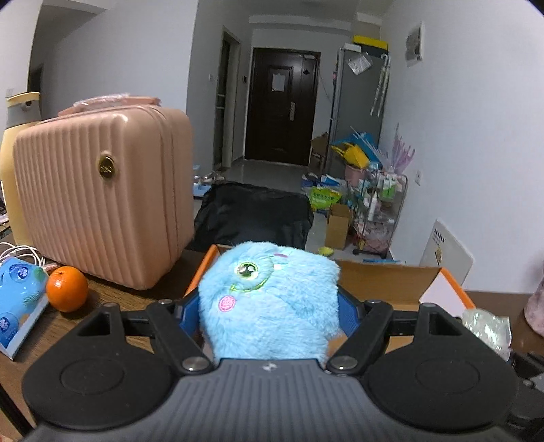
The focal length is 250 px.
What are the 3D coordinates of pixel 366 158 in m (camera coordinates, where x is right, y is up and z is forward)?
(0.901, 0.642, 2.222)

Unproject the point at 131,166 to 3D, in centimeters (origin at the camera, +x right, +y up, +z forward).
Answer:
(-14.2, 6.2, 22.7)

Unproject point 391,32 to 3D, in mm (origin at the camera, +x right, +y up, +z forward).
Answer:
(1312, 2119, 1926)

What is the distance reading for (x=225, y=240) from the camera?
110.6cm

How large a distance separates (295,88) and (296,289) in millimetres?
4604

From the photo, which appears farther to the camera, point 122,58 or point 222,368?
point 122,58

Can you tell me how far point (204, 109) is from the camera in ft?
8.819

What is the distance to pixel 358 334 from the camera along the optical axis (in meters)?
0.075

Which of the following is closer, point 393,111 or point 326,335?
point 326,335

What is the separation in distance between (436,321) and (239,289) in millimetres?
93

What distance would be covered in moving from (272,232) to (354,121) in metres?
2.032

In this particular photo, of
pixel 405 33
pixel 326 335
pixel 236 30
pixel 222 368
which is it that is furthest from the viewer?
pixel 236 30

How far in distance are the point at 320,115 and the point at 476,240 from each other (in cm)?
390.4

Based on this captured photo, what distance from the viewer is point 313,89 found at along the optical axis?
3.949 m

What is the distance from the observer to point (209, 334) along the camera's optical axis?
4.49 inches

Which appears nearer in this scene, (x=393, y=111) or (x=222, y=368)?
(x=222, y=368)

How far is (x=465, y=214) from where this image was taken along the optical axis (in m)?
0.911

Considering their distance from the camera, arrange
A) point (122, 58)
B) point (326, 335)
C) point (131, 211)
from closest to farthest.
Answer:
1. point (326, 335)
2. point (131, 211)
3. point (122, 58)

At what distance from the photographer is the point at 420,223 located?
1385 mm

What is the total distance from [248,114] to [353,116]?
242.8 cm

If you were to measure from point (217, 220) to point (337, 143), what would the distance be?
184.8cm

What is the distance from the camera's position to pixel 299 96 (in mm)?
4053

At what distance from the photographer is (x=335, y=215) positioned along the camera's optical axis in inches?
76.75
